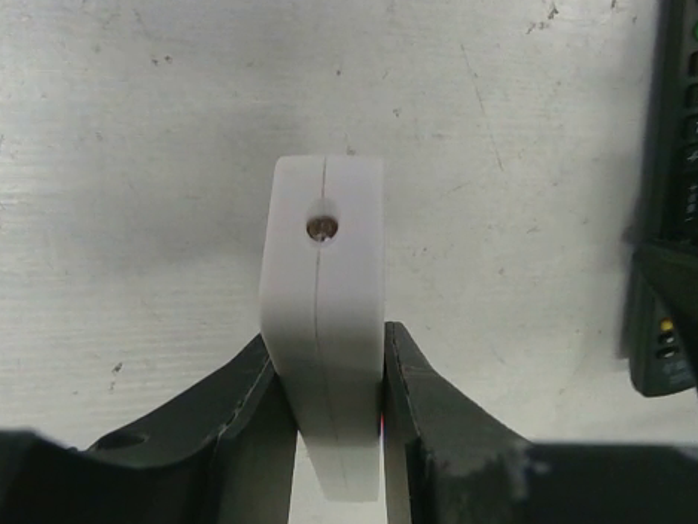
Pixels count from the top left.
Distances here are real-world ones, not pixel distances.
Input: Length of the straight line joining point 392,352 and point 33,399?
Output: 14 cm
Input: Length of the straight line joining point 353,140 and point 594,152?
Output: 10 cm
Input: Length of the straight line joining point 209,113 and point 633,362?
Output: 21 cm
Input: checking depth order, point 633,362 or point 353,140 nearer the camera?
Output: point 353,140
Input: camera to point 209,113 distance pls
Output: 17 cm
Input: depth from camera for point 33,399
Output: 19 cm
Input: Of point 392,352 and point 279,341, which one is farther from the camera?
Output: point 392,352
